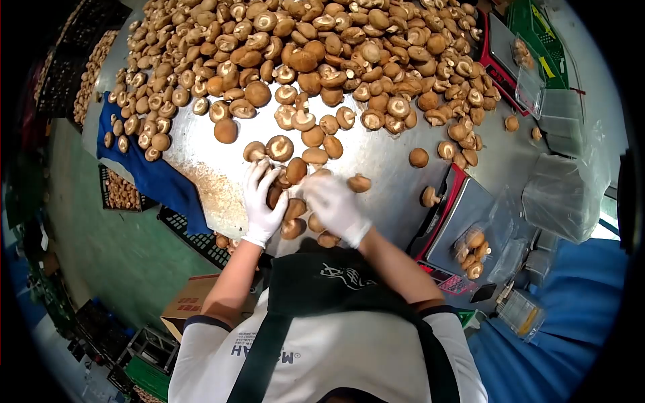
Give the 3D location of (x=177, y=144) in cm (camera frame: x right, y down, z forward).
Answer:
(-35.6, -14.4, 41.1)

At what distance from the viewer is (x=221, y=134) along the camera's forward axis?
38.5 centimetres

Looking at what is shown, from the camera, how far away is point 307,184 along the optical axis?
14.49 inches

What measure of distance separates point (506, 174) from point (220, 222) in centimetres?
86.0

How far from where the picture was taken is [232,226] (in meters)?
0.474

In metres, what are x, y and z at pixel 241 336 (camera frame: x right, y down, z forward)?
(-0.093, 0.160, 0.196)

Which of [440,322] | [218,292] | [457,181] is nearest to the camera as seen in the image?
[440,322]

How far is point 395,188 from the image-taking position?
47.8 centimetres

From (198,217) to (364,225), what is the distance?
39.9 cm

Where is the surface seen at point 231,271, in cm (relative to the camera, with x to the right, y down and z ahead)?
(-17.2, 13.7, 36.1)

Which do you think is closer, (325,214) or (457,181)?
(325,214)

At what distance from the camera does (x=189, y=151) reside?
0.422m

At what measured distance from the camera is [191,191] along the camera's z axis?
443mm

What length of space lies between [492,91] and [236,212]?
77.9 centimetres

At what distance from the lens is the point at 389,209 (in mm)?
488

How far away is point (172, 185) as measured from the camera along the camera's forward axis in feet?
1.423

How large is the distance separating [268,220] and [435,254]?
37.4 centimetres

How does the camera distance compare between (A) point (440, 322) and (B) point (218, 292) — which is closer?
(A) point (440, 322)

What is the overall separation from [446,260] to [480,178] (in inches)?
10.87

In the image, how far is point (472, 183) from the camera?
0.374 m

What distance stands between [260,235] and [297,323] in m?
0.213

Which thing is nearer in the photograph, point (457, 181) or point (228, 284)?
point (228, 284)

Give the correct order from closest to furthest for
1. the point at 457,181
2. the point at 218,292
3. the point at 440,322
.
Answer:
the point at 440,322
the point at 218,292
the point at 457,181
